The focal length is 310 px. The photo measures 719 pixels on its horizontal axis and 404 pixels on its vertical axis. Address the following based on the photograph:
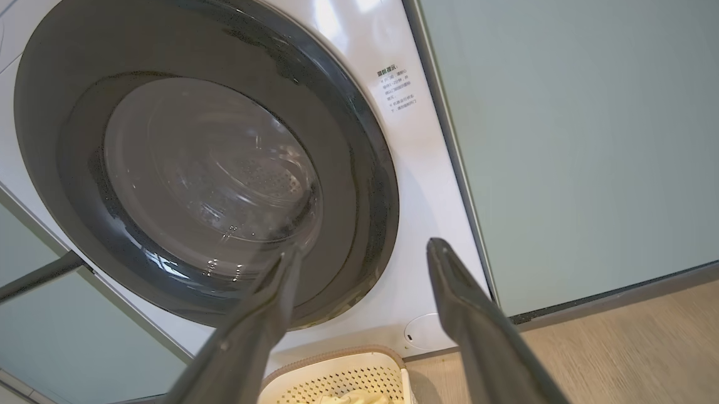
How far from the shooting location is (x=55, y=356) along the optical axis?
2.178 feet

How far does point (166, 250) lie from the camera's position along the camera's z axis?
491mm

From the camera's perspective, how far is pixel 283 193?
1.448 ft

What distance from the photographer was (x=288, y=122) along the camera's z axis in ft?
1.117

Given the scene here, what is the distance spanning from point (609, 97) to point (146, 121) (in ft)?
1.806

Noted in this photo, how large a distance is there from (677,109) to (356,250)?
16.44 inches

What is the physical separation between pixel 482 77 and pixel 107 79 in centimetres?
41.2

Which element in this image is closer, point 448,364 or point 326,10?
point 326,10

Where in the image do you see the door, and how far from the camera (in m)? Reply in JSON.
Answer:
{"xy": [209, 166], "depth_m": 0.431}

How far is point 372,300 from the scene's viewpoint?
51.9 centimetres

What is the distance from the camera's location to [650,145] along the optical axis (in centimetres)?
36.0

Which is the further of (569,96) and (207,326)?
(207,326)

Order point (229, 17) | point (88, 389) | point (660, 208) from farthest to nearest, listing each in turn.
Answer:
1. point (88, 389)
2. point (660, 208)
3. point (229, 17)

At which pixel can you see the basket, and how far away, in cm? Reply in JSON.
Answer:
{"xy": [328, 377], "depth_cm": 55.7}

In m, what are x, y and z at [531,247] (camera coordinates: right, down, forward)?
(0.253, 0.067, 0.446)

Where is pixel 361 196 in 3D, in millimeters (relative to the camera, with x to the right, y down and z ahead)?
(3, -6, 372)

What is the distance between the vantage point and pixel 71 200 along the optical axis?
1.375ft

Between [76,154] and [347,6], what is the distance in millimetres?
386

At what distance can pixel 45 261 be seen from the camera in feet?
1.672
